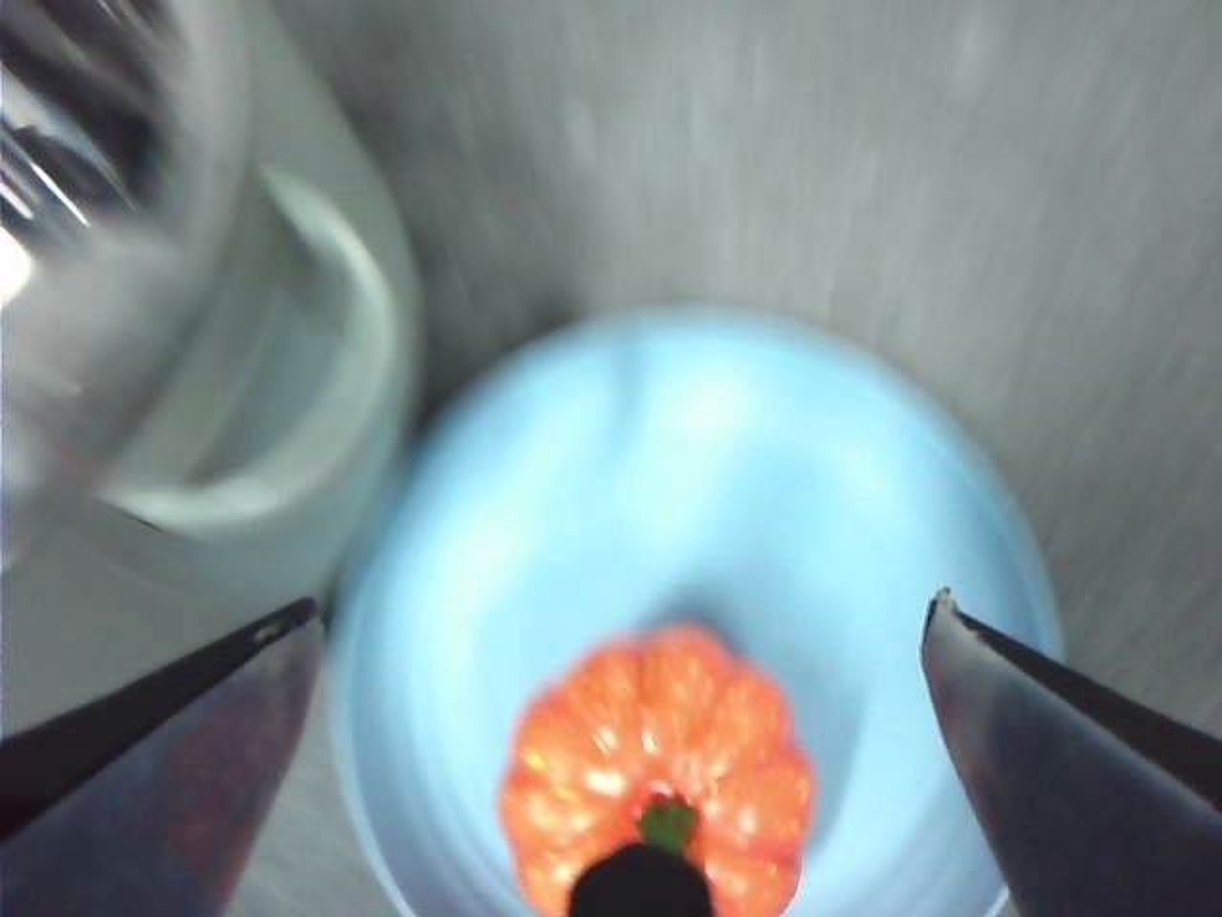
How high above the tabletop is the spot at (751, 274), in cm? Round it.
0
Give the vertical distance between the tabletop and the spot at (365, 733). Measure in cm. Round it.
2
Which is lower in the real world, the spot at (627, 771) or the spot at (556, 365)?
spot at (556, 365)
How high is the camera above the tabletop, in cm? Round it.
27
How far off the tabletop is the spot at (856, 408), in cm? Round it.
2
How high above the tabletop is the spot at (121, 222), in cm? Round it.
14
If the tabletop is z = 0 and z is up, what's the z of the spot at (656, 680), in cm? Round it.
6
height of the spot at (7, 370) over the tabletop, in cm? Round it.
14
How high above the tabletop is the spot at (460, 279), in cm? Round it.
0
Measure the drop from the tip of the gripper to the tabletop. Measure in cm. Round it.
14
